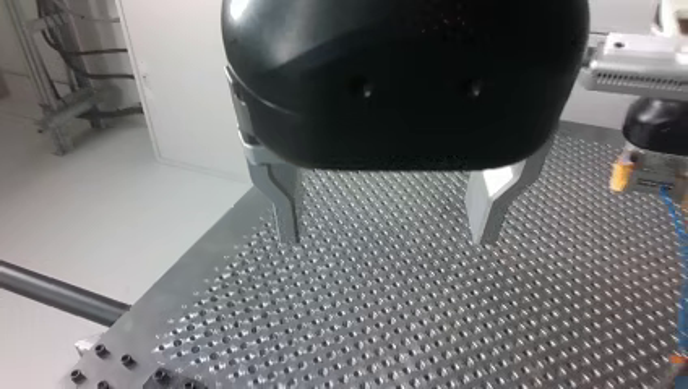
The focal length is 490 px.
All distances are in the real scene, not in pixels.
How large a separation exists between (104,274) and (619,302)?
58.03 inches

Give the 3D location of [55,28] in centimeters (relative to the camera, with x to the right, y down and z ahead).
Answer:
(-116.4, -72.1, 195.7)

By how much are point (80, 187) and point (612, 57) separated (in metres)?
2.025

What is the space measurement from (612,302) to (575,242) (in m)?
0.095

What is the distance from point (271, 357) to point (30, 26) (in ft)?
6.336

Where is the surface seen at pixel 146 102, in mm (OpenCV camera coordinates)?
(-756, -399, 1845)

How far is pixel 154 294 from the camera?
51.8 cm

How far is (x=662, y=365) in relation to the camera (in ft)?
1.492

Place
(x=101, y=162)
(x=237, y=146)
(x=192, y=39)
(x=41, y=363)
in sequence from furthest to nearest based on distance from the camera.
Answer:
(x=101, y=162)
(x=237, y=146)
(x=192, y=39)
(x=41, y=363)

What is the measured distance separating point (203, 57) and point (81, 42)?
0.821 meters

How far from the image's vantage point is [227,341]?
0.475 meters

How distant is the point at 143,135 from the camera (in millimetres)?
2251

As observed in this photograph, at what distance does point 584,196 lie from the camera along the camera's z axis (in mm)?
670

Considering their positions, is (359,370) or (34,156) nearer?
(359,370)

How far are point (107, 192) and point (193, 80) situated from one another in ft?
1.920

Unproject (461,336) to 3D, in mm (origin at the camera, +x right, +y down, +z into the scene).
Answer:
(110, 124, 485)

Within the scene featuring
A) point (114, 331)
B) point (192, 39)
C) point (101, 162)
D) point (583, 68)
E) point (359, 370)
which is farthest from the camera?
point (101, 162)

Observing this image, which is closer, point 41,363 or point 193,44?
point 41,363

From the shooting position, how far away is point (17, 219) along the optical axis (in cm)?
177.1

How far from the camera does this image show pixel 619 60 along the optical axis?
1.006 feet

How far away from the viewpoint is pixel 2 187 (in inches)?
75.91

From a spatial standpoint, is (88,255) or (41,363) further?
(88,255)

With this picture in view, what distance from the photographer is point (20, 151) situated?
7.007 feet
